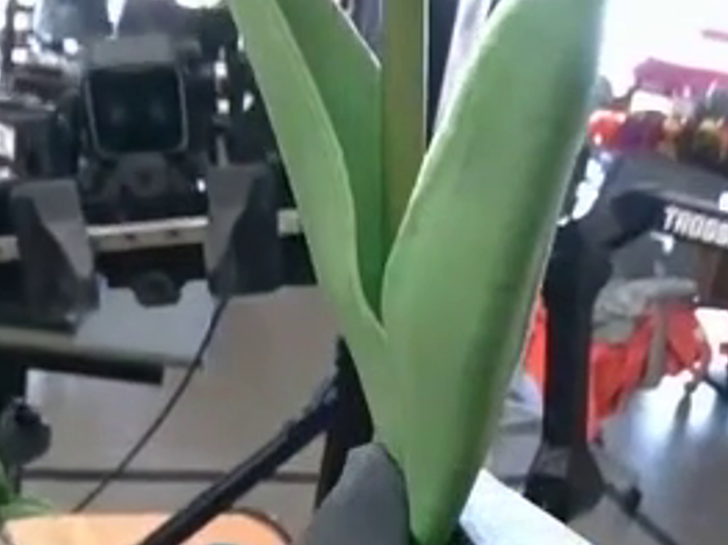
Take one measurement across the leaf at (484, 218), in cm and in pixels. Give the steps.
Physical size ≈ 1.3 cm
Endpoints: (413, 197), (549, 237)
Size in the image = √((549 − 413)² + (237 − 197)²) = 142 px
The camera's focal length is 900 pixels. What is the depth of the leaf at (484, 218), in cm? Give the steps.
Depth = focal length × physical size ÷ size in the image = 900 × 1.3 ÷ 142 = 8.2 cm
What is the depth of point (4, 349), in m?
1.217
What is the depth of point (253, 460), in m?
0.815
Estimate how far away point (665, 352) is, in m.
2.885
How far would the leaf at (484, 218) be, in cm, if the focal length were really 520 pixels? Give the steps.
Depth = focal length × physical size ÷ size in the image = 520 × 1.3 ÷ 142 = 4.8 cm
